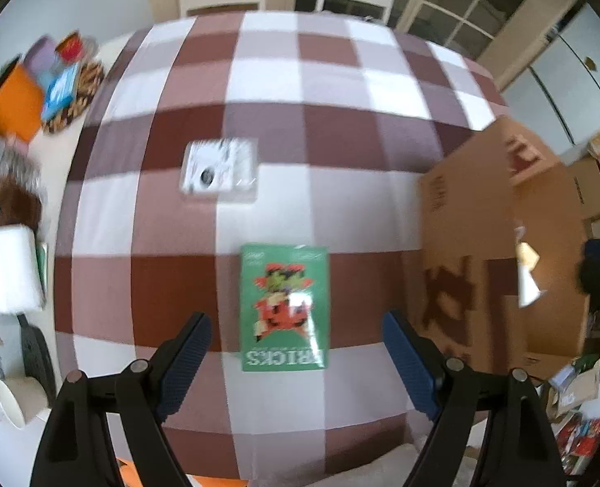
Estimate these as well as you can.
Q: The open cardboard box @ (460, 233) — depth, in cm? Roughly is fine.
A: Depth: 21 cm.
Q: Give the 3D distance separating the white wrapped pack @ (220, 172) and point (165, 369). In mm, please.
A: My estimate is 207 mm.
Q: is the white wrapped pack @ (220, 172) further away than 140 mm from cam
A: Yes.
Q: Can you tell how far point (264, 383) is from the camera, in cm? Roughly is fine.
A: It's 24 cm away.
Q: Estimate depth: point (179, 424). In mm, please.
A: I'd estimate 215 mm.
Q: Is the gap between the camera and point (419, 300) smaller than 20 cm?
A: No.
